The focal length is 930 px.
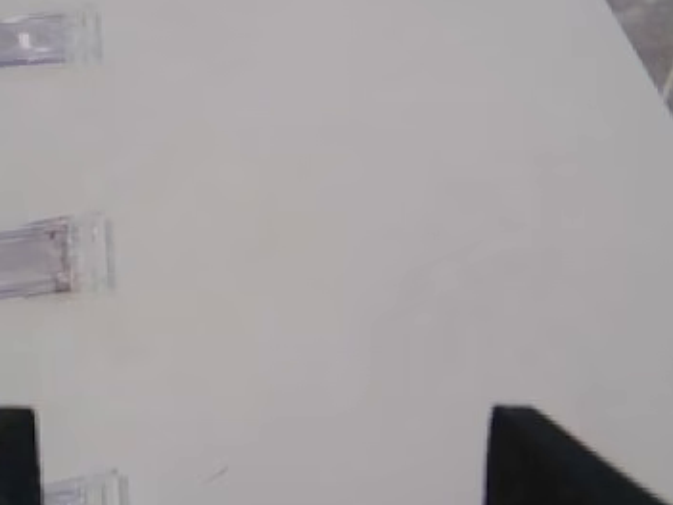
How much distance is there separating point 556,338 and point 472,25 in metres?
0.200

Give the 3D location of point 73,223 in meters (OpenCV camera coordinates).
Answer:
(-0.116, -0.013, 0.407)

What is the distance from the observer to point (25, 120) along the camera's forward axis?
44.6 centimetres

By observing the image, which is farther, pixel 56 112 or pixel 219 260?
pixel 56 112

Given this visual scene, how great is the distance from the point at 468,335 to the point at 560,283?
1.90 inches

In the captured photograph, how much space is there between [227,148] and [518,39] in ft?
0.552

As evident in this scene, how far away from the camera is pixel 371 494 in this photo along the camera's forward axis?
1.092 feet

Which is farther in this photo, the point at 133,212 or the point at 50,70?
the point at 50,70

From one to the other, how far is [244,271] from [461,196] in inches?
4.15

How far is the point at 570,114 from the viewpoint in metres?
0.463

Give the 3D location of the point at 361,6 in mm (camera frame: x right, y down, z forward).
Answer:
(13, -132, 512)

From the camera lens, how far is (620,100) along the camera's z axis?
1.545ft

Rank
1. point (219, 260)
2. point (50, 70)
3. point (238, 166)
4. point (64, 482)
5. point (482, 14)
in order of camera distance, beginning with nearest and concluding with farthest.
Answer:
1. point (64, 482)
2. point (219, 260)
3. point (238, 166)
4. point (50, 70)
5. point (482, 14)

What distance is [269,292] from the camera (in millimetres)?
387

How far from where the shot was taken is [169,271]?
15.44 inches

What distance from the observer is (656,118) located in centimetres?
46.3

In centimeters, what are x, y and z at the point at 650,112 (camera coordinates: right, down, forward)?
(15.0, -6.7, 46.6)

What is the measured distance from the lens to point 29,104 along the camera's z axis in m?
0.453

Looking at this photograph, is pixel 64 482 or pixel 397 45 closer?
pixel 64 482

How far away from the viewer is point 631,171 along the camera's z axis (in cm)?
44.0

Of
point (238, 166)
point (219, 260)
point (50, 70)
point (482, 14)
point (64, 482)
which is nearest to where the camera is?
point (64, 482)

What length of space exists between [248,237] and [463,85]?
144 millimetres
